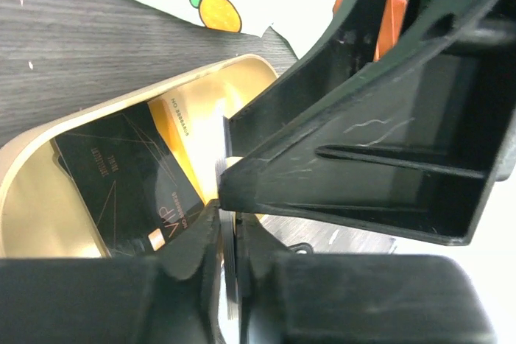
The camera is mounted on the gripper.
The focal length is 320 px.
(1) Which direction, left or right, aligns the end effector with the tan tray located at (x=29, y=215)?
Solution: left
